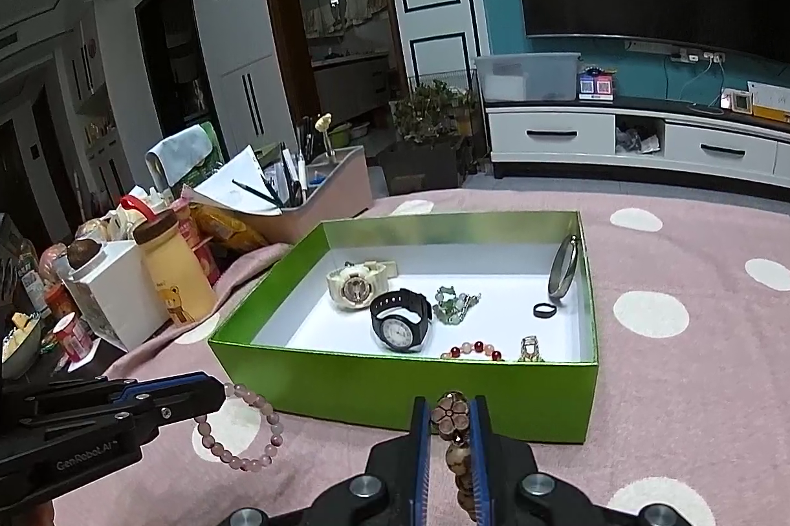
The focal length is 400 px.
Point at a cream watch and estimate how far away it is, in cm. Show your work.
Position in the image: (355, 285)
Opposite edges: (328, 289), (388, 282)
Apparent size = sqrt((388 - 328)**2 + (289 - 282)**2) = 60 px
True size ~ 6.1 cm
Depth = focal length * true size / apparent size = 400 * 6.1 / 60 = 40.7 cm
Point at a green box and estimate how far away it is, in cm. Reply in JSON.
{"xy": [495, 250], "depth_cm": 39.4}
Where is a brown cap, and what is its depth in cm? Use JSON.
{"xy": [151, 230], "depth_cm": 35.4}
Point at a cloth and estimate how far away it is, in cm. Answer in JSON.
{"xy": [186, 148], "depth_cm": 55.7}
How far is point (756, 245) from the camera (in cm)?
39.8
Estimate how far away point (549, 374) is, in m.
0.206
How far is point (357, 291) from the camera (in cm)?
38.8
